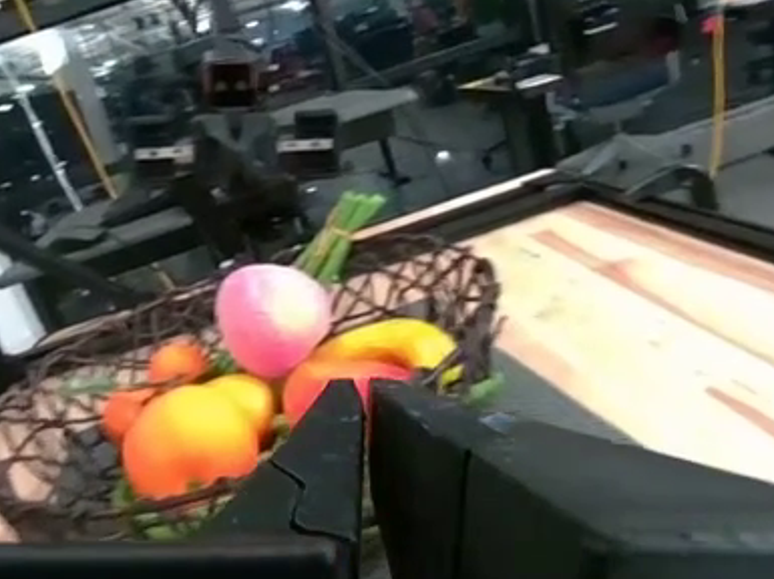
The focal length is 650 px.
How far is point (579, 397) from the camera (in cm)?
41.9
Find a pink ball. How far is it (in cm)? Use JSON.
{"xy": [274, 314], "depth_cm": 42.7}
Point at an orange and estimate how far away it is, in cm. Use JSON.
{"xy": [189, 449], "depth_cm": 36.9}
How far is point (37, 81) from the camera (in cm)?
355.0
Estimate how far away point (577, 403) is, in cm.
41.2
